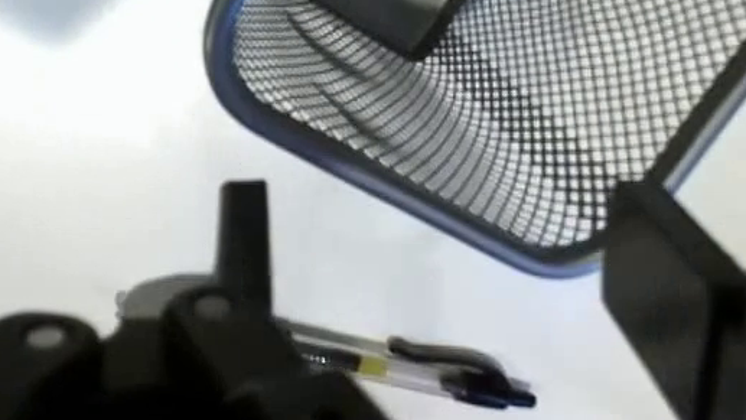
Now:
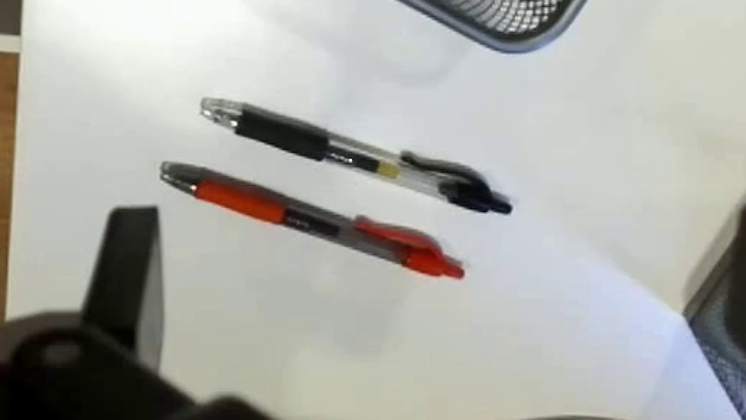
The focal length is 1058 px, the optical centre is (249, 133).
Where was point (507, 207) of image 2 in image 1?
[529, 398]
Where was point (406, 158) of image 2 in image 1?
[395, 347]
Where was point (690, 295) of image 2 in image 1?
out of view
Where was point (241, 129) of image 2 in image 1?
hidden
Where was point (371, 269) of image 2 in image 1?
out of view
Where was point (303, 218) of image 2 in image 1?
out of view
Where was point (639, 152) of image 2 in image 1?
hidden
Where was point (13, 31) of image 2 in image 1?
out of view
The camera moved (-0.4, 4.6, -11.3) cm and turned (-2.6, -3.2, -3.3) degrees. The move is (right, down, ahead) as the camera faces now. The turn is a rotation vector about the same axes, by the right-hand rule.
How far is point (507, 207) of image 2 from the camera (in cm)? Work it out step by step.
Match in image 1: (529, 398)
Lens distortion: small
Corrected for the turn = (529, 398) rotated by (2.6, 3.2, 3.3) degrees = (575, 369)
Disparity in y = 369 − 207 = 162 px
Pixels from centre = 369 − 133 = 236 px
Depth = (focal length × move down − pixels from centre × move ahead) / disparity = (1058 × 4.6 − 236 × (-11.3)) / 162 = (4866.8 − (-2666.8)) / 162 = 7533.6 / 162 = 46.5 cm
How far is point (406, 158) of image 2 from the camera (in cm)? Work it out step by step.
Match in image 1: (395, 347)
Lens distortion: small
Corrected for the turn = (395, 347) rotated by (2.6, 3.2, 3.3) degrees = (443, 309)
Disparity in y = 309 − 158 = 151 px
Pixels from centre = 309 − 133 = 176 px
Depth = (focal length × move down − pixels from centre × move ahead) / disparity = (1058 × 4.6 − 176 × (-11.3)) / 151 = (4866.8 − (-1988.8)) / 151 = 6855.6 / 151 = 45.4 cm
